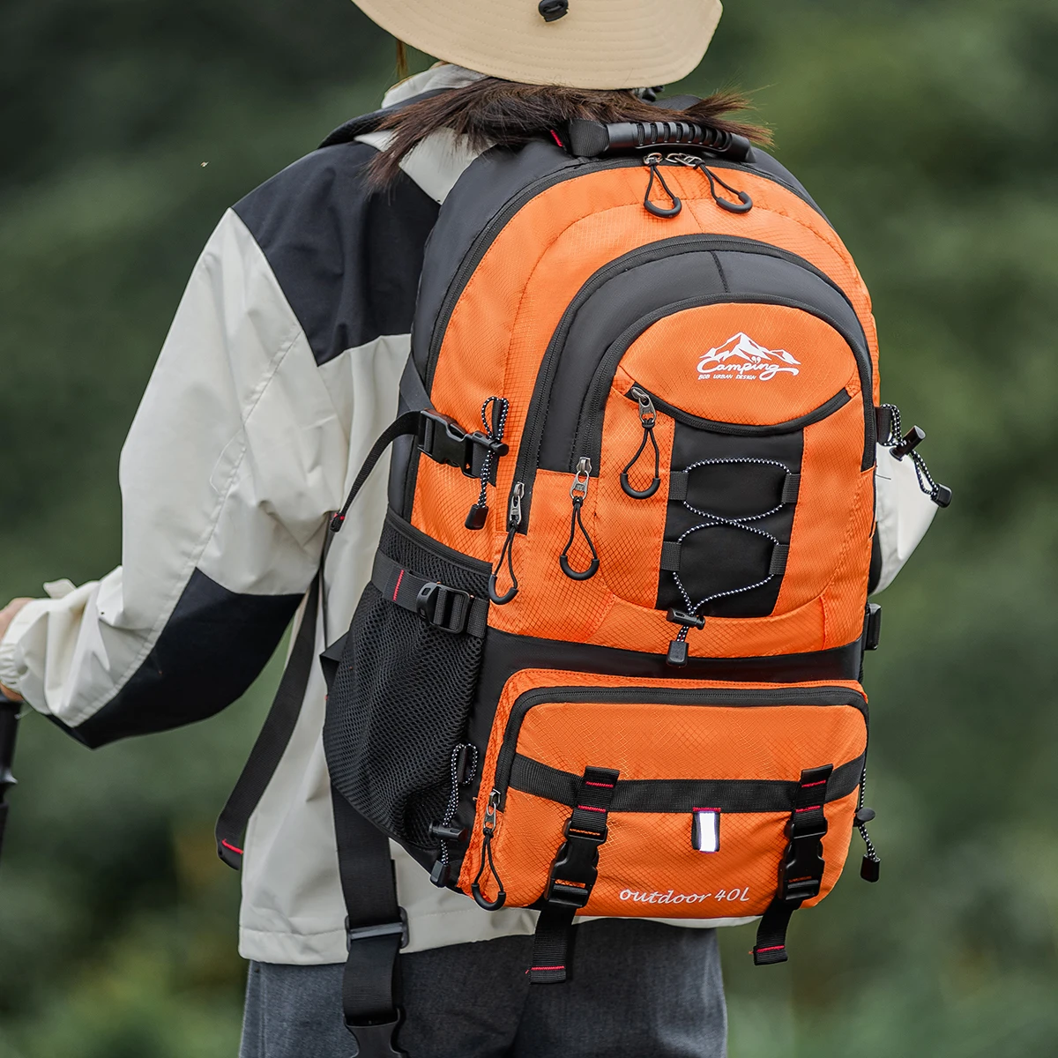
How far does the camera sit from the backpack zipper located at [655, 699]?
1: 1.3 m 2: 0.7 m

1

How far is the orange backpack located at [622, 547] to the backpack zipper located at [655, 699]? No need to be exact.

0.1 m.

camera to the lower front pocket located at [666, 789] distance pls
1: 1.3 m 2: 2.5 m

1

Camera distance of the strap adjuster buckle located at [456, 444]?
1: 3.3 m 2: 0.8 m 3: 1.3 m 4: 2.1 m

3

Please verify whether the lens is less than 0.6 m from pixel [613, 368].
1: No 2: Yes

1

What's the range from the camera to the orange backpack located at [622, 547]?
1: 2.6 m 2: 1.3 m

2

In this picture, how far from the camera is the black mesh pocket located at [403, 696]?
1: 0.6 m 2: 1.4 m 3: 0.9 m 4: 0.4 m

2

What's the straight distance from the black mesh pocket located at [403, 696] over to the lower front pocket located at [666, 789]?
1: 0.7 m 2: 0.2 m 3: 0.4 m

2

